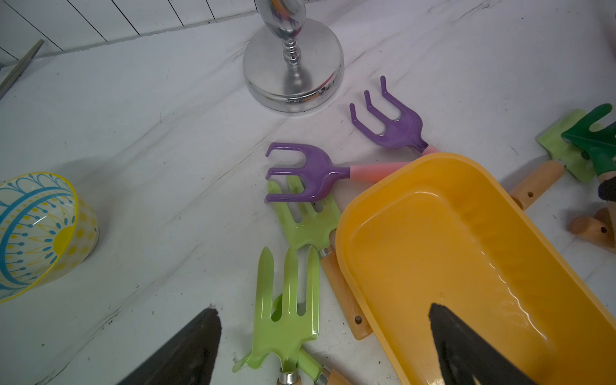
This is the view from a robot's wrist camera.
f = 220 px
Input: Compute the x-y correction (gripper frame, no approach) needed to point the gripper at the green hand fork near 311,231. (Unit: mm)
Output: left by 7mm; down by 59mm
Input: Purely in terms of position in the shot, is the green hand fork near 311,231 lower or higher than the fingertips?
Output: higher
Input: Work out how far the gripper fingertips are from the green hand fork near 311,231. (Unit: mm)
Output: 150mm
